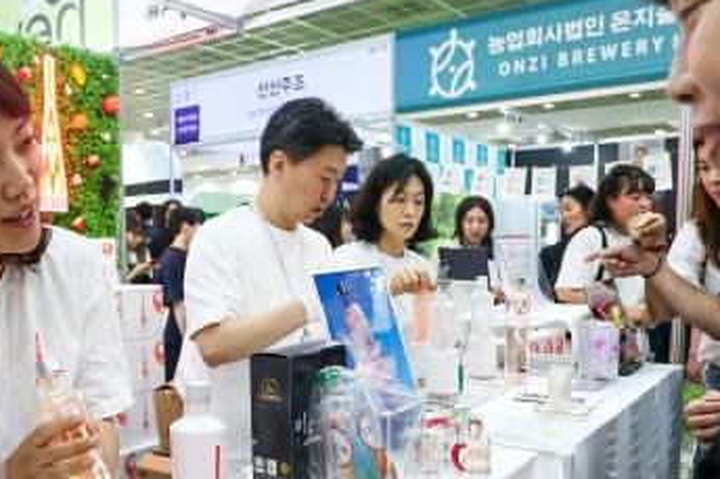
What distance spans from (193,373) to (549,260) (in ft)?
12.4

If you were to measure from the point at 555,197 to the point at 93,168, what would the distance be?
430cm

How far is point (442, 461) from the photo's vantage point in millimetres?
1402

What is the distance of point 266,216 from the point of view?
2.24 metres

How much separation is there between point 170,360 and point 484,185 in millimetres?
4506

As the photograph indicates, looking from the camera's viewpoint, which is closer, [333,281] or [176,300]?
[333,281]

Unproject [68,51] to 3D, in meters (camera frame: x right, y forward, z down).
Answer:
(-1.58, 3.90, -1.02)

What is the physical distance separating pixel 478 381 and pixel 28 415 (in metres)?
1.53

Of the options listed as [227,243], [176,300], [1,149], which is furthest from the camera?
[176,300]

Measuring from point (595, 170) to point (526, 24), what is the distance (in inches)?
80.2

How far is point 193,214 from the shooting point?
5.29 m

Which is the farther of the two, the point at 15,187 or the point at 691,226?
the point at 691,226

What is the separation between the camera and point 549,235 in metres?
7.98

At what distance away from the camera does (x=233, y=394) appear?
206 cm

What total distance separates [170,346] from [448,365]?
2.88 metres

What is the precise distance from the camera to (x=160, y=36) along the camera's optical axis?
401cm

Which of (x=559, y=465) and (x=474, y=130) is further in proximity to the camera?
(x=474, y=130)

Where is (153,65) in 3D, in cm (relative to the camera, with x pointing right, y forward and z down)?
(-325, 1142, -270)

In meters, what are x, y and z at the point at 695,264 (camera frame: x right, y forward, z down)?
(1.11, 2.60, 0.10)

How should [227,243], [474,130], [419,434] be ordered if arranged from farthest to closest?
[474,130] > [227,243] > [419,434]

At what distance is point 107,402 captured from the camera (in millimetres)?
1309

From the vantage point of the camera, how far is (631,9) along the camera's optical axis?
382 cm

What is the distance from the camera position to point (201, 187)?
21769mm
